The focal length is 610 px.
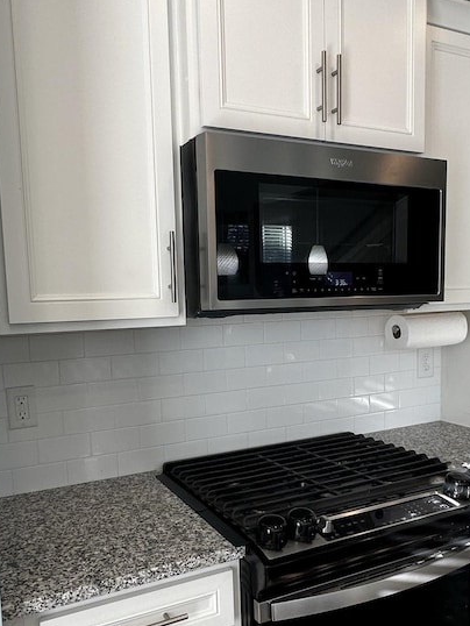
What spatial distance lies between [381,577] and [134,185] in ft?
3.75

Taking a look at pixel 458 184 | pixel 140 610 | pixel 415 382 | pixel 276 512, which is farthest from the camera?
pixel 415 382

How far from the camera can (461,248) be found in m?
2.07

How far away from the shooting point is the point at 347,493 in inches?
62.7

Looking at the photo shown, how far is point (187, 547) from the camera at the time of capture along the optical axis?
134 centimetres

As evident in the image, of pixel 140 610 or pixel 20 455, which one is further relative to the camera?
pixel 20 455

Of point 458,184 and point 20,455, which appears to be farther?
point 458,184

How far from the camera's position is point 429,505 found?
1.55 m

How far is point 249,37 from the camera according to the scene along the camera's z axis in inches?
62.6

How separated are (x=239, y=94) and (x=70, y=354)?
0.86 meters

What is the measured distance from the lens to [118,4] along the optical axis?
1.55 meters

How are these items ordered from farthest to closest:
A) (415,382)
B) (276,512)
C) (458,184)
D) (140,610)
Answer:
(415,382)
(458,184)
(276,512)
(140,610)

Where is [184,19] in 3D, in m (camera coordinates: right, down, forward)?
(-0.12, -0.72, 1.58)

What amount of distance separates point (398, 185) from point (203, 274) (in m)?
0.64

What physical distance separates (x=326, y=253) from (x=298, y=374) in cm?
64

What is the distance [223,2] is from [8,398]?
3.86 feet

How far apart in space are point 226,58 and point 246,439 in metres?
1.18

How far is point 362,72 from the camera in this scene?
68.3 inches

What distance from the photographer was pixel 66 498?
169 cm

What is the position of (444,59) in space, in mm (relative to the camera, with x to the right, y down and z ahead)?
(675, -806, 2000)

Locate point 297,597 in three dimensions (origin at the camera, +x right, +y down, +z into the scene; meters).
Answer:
(0.14, 0.64, 1.33)

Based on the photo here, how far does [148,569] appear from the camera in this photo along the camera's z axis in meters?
1.25
